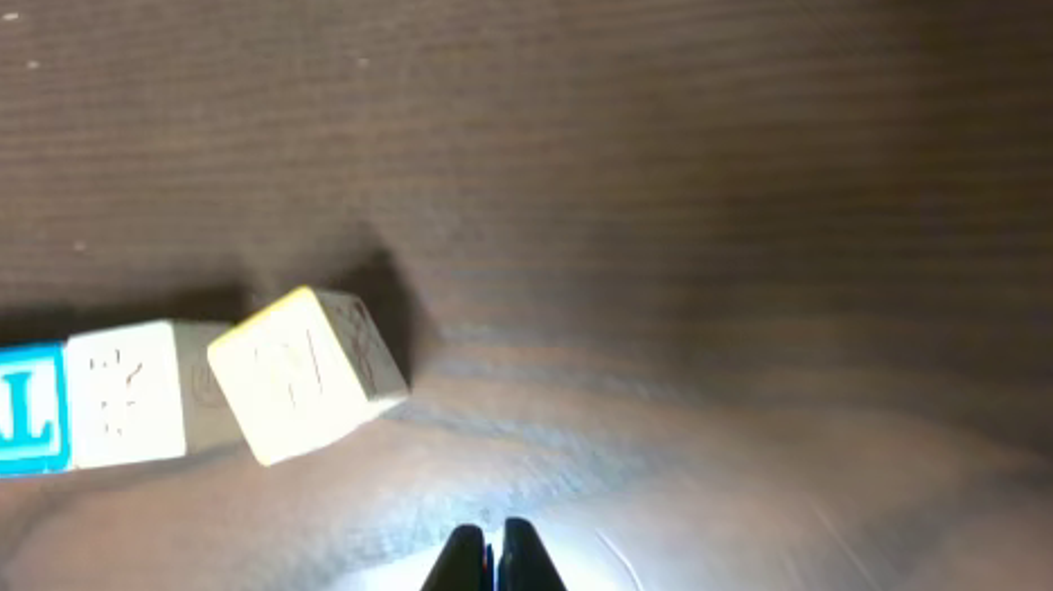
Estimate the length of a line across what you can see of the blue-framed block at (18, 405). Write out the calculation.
Actual span ~ 3.1 cm
Opposite edges: (15, 348), (23, 474)
Span in pixels = sqrt((23 - 15)**2 + (474 - 348)**2) = 126 px
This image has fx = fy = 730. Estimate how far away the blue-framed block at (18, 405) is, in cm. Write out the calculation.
Distance = focal length * actual span / span in pixels = 730 * 3.1 / 126 = 18.0 cm
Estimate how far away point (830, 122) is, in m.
0.167
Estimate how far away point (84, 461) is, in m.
0.172
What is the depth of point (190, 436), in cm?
16.9
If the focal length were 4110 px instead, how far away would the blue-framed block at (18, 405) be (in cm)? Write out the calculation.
Distance = focal length * actual span / span in pixels = 4110 * 3.1 / 126 = 101.1 cm
